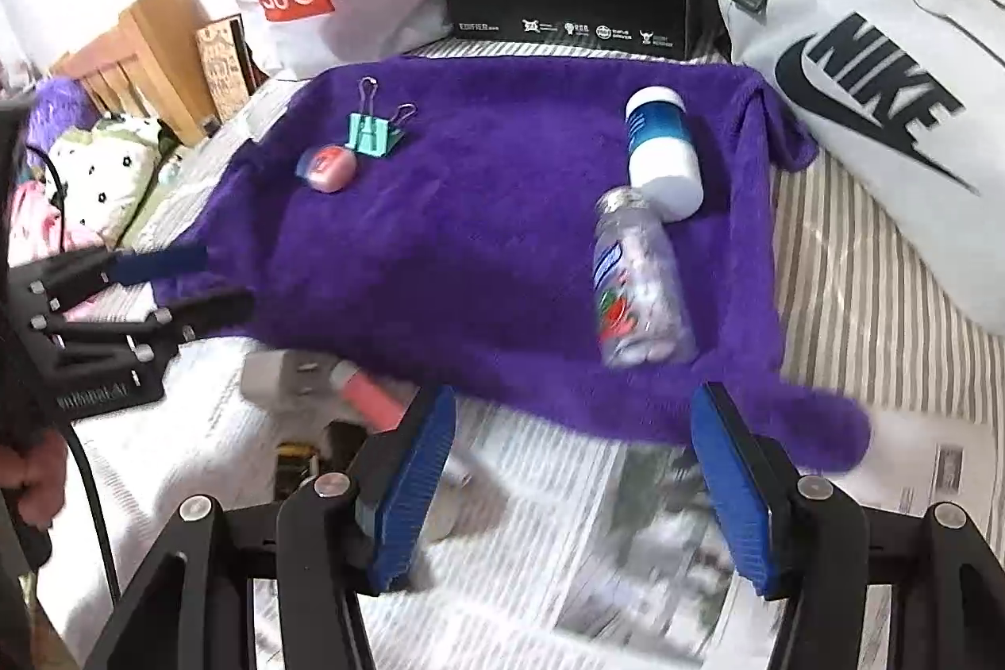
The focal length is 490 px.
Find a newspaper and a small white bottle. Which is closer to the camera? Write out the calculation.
Newspaper: pixel (583, 612), depth ≈ 15.4 cm
Small white bottle: pixel (663, 156), depth ≈ 23.1 cm
Depths: 15.4 < 23.1
Answer: newspaper
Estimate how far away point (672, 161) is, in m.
0.228
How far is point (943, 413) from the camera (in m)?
0.174
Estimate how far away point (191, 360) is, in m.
0.238
